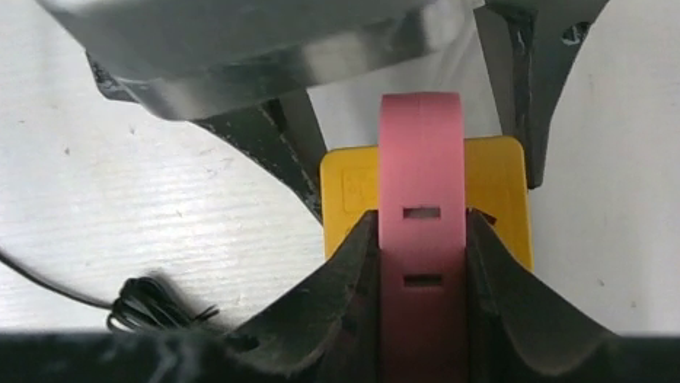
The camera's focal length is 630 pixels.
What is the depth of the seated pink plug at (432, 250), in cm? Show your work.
Physical size ≈ 1.5 cm
Edges: (380, 251), (463, 250)
Size in the image = √((463 − 380)² + (251 − 250)²) = 83 px
Depth = focal length × physical size ÷ size in the image = 630 × 1.5 ÷ 83 = 11.4 cm
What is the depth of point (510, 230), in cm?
16.9
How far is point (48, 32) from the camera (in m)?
0.262
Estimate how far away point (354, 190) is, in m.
0.165
